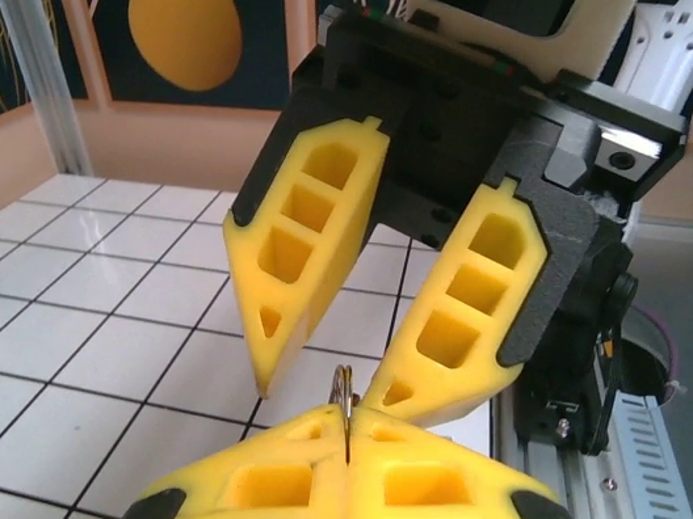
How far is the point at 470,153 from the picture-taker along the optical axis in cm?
13.8

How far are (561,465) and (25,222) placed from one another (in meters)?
0.727

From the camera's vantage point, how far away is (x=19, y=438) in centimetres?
42.8

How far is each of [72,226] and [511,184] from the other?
0.724 metres

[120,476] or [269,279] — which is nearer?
[269,279]

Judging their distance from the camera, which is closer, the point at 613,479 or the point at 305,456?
the point at 305,456

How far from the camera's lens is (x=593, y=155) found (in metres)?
0.120

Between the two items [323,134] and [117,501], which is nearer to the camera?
[323,134]

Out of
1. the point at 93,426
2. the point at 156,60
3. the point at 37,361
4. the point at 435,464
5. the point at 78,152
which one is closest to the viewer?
the point at 435,464

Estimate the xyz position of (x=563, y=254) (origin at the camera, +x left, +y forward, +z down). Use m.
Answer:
(-0.047, 0.112, -0.001)

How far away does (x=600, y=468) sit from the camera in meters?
0.408

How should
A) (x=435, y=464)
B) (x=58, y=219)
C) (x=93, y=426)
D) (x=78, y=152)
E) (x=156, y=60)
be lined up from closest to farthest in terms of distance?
(x=435, y=464)
(x=93, y=426)
(x=58, y=219)
(x=156, y=60)
(x=78, y=152)

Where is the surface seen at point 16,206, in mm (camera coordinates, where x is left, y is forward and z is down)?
(491, 755, -79)

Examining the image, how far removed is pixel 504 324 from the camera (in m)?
0.110

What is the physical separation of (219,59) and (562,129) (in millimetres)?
721

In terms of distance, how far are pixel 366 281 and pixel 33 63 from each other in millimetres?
640

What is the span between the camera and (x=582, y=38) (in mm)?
121

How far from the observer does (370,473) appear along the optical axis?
2.73 inches

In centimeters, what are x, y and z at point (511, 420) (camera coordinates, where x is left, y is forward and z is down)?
(-14.0, 44.5, 13.6)

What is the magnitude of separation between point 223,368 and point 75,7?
61.9cm

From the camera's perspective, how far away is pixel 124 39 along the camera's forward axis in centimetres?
76.4

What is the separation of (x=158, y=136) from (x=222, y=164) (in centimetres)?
11.8

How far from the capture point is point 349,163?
4.86 inches
